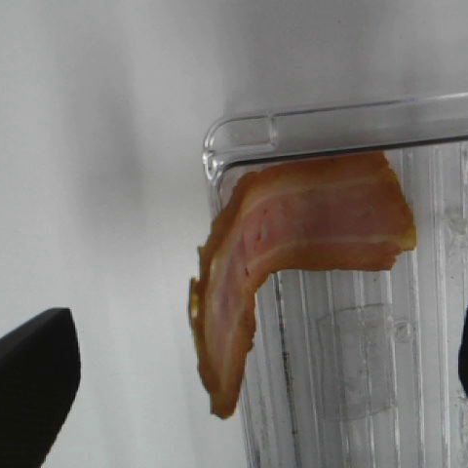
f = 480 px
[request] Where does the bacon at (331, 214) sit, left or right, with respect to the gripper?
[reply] right
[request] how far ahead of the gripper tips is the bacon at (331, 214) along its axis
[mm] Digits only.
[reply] 70
